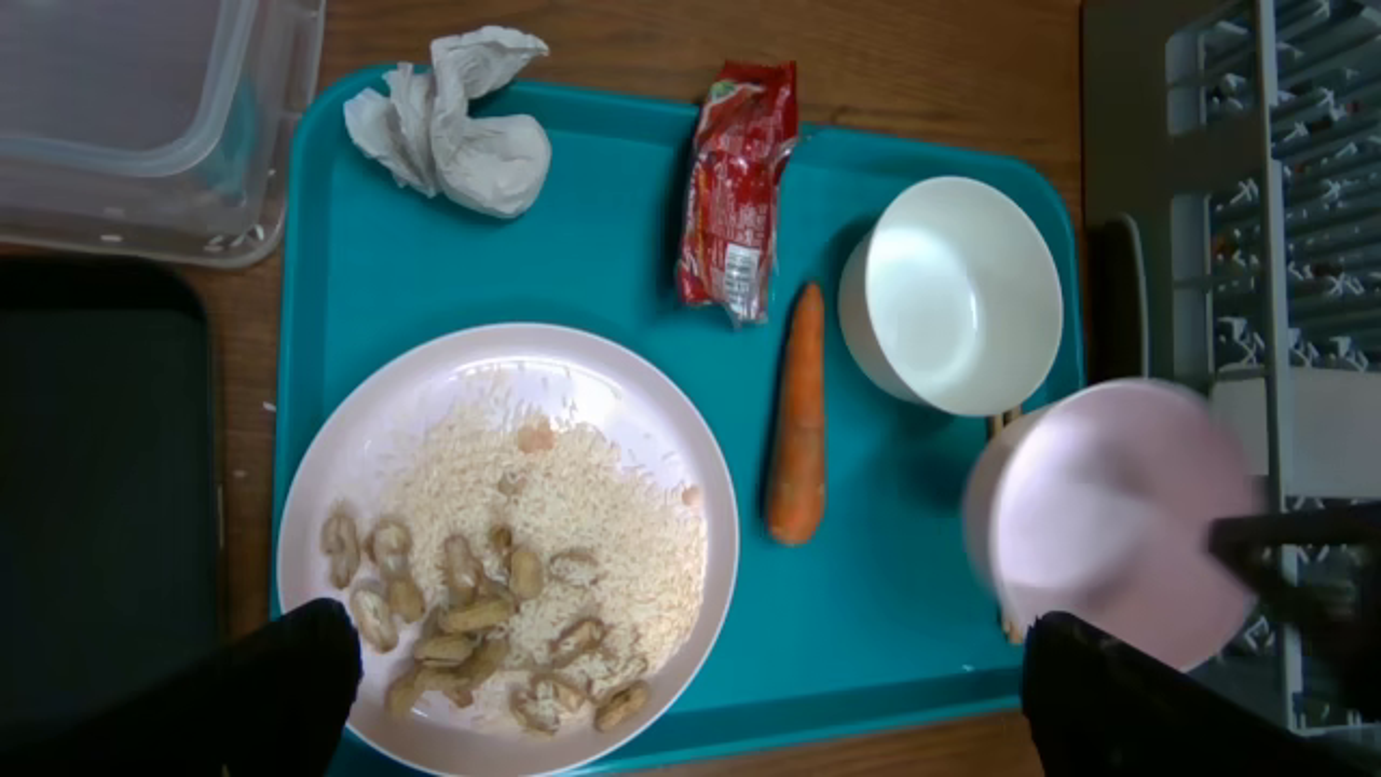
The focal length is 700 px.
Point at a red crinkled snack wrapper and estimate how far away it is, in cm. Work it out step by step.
Location: (745, 130)
Opposite edges: (716, 303), (758, 65)
Apparent span = √((758 - 716)² + (303 - 65)²) = 242 px
True span ≈ 11.7 cm
Distance from the camera = focal length × true span / apparent span = 700 × 11.7 / 242 = 33.8 cm
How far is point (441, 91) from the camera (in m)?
0.266
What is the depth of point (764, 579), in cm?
34.5
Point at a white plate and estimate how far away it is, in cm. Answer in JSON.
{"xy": [564, 367], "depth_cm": 30.9}
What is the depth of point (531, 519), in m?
0.300
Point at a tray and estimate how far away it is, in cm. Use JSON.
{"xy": [859, 648], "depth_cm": 35.8}
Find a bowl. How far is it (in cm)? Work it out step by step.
Location: (952, 305)
Opposite edges: (950, 178), (950, 413)
Apparent span = 413 - 178 = 235 px
True span ≈ 11.6 cm
Distance from the camera = focal length × true span / apparent span = 700 × 11.6 / 235 = 34.6 cm
